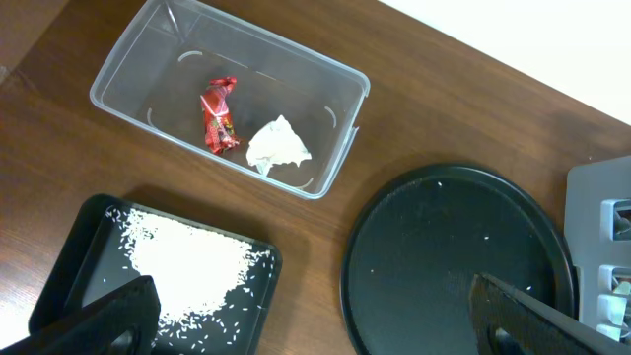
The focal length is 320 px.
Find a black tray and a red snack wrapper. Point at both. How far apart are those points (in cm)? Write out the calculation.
Black tray: pixel (450, 225), depth: about 49.7 cm
Red snack wrapper: pixel (222, 139), depth: about 46.3 cm
Gap in the image plane: about 36.7 cm
Depth gap = 49.7 - 46.3 = 3.4 cm
Distance = sqrt(gap in the image plane^2 + depth gap^2) = sqrt(36.7^2 + 3.4^2) = 36.9 cm
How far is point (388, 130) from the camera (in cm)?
52.3
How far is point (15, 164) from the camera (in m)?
0.445
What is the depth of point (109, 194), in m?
0.451
